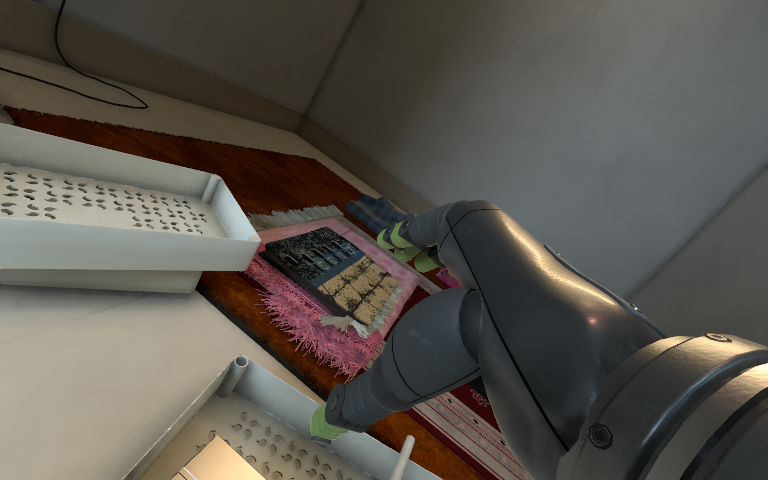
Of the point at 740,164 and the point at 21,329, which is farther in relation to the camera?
the point at 740,164

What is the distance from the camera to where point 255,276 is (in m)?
0.607

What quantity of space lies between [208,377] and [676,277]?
2011mm

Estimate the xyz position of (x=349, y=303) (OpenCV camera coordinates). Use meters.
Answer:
(-0.072, 0.132, 0.655)

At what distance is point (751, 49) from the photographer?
1.457 meters

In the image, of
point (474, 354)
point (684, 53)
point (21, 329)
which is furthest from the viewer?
point (684, 53)

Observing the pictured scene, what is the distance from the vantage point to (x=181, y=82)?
1.285m

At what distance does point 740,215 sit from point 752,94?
0.580m

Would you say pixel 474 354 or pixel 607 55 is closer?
pixel 474 354

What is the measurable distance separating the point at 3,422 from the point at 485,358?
0.422 meters

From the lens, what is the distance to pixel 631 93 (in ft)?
5.281

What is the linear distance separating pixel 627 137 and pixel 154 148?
6.767 feet

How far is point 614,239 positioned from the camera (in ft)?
5.689

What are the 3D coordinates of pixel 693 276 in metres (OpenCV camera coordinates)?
(1.428, 0.168, 1.455)

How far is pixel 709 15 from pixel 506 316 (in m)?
2.311

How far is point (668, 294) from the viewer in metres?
1.518

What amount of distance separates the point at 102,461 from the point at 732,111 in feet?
7.949

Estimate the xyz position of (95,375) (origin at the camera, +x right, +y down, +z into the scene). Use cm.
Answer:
(-31.0, 14.6, 33.9)

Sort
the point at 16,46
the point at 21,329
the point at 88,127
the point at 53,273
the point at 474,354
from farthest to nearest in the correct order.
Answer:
the point at 16,46, the point at 88,127, the point at 53,273, the point at 21,329, the point at 474,354

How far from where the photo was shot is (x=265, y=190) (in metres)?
1.009

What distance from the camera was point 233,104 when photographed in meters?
1.572

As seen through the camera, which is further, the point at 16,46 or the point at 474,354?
the point at 16,46

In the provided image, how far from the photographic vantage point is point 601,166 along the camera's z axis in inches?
66.80
